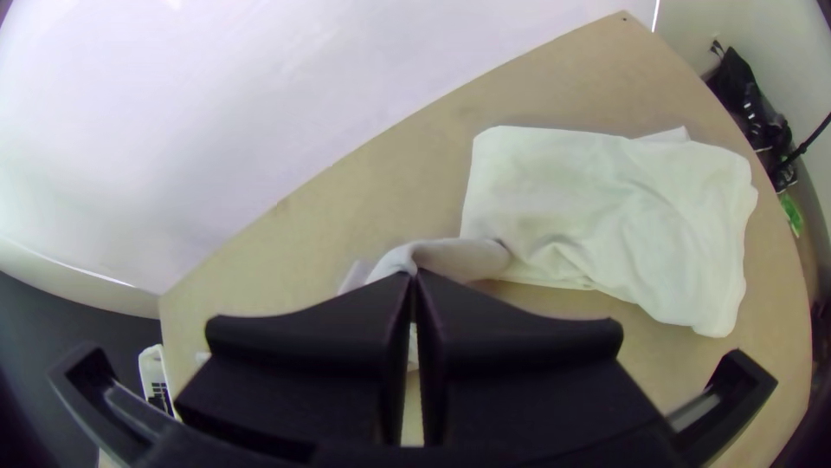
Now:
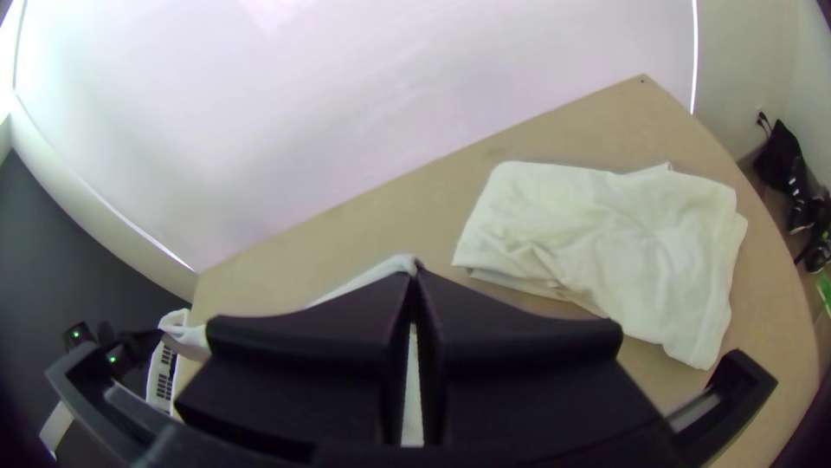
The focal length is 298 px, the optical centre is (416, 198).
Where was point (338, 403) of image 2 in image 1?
on the gripper
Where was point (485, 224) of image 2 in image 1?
[490, 218]
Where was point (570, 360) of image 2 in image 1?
on the gripper
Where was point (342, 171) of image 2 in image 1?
[278, 152]
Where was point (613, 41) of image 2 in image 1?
out of view
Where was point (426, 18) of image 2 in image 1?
out of view
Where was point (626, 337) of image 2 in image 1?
[652, 316]
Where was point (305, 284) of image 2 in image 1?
[274, 304]
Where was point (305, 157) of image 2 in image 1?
[233, 147]
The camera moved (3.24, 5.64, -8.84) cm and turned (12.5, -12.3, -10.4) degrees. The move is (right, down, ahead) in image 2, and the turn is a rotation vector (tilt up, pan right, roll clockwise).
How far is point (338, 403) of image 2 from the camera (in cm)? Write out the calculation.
Match in image 1: it moves with the camera, so can't triangulate
Estimated depth ≈ 3.3 cm
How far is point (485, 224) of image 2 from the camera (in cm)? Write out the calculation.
Match in image 1: (490, 218)
Lens distortion: small
With the camera's turn undone = (490, 218) rotated by (-12.5, 12.3, 10.4) degrees = (556, 311)
Disparity in y = 311 − 224 = 87 px
Pixels from centre = 311 − 198 = 113 px
Depth = (focal length × move down − pixels from centre × move ahead) / disparity = (298 × 5.64 − 113 × (-8.84)) / 87 = (1680.72 − (-998.92)) / 87 = 2679.64 / 87 = 30.8 cm
